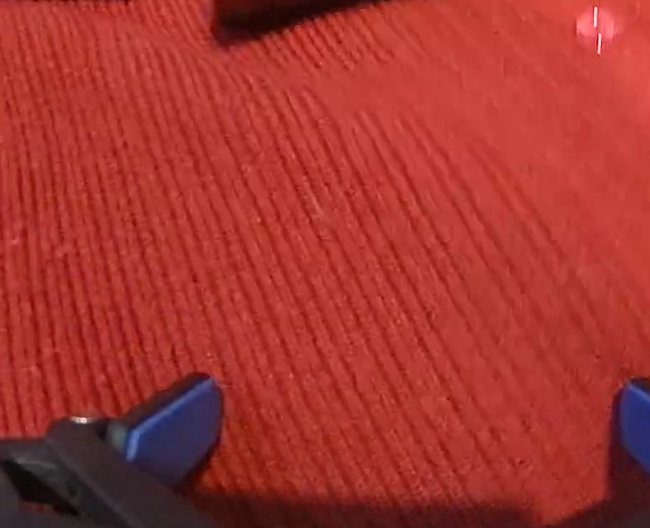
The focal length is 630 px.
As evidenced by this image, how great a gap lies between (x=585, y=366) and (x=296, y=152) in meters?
0.10

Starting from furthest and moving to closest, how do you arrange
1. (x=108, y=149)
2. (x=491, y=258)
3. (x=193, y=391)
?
1. (x=108, y=149)
2. (x=491, y=258)
3. (x=193, y=391)

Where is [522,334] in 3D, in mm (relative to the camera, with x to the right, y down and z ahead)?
(48, 18, 147)

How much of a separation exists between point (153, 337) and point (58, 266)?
0.04m

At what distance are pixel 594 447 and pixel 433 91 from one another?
119 millimetres

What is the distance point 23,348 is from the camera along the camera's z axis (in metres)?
0.16

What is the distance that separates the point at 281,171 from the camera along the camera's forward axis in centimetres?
17.7

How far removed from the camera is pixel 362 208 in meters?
0.17

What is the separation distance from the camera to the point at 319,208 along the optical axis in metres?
0.17

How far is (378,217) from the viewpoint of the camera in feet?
0.55

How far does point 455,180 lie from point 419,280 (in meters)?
0.03

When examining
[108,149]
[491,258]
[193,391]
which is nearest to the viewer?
[193,391]

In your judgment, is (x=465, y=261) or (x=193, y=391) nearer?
(x=193, y=391)

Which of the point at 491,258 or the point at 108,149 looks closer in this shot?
the point at 491,258

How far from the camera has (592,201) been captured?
6.36 inches

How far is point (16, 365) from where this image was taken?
0.514ft

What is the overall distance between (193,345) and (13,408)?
55mm

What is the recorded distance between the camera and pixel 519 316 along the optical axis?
14.9cm

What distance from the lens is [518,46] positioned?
20.0cm

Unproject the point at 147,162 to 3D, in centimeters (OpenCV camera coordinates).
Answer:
(-5.5, -3.0, 18.4)

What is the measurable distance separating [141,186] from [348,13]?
101 millimetres

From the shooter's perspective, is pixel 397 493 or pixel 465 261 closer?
pixel 397 493

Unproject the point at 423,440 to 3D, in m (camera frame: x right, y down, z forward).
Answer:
(0.022, 0.041, 0.139)
